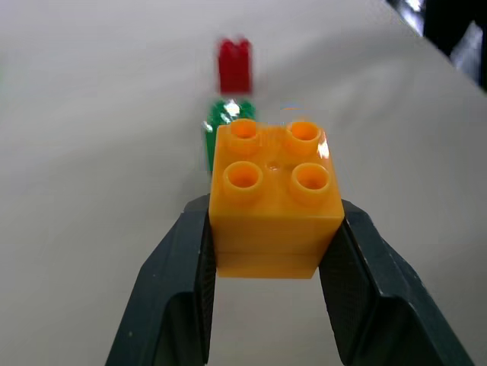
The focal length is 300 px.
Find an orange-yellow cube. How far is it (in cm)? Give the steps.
Position in the image: (276, 209)
Opposite edges: (210, 197), (340, 200)
Size in pixels = sqrt((340 - 210)**2 + (200 - 197)**2) = 130 px
Real size ~ 3.3 cm
Distance = focal length * real size / size in pixels = 300 * 3.3 / 130 = 7.6 cm
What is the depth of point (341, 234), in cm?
7.4
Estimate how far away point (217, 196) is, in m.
0.077
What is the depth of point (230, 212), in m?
0.073
